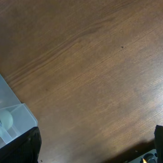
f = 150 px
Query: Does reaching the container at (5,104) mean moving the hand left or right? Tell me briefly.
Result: Left!
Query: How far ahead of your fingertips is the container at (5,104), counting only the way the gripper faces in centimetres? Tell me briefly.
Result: 26.5 centimeters forward.
